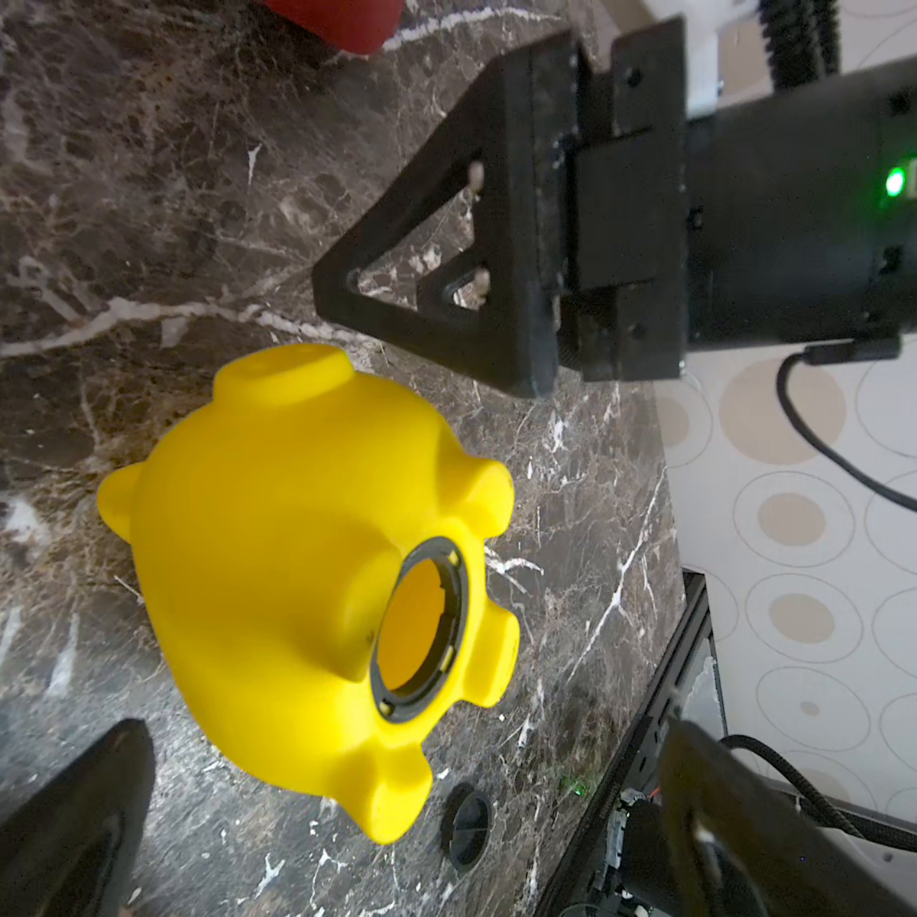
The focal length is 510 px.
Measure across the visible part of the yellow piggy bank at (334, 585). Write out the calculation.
Actual size: about 11.9 cm
Opposite edges: (150, 457), (498, 700)
Apparent size = sqrt((498 - 150)^2 + (700 - 457)^2) = 424 px
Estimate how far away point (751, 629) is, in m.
0.61
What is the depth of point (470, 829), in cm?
28.9
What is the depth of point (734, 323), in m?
0.13
